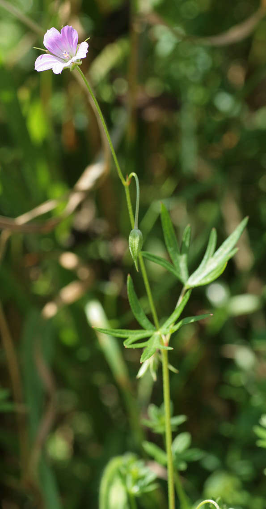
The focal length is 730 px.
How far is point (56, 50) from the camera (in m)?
0.23
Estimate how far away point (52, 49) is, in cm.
22.5
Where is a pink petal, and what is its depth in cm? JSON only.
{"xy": [54, 42], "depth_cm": 22.3}
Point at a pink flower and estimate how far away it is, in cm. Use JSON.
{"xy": [61, 50], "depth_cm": 22.6}
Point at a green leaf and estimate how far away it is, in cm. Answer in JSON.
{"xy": [171, 241], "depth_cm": 25.1}
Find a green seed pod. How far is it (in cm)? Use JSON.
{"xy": [135, 245], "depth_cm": 22.4}
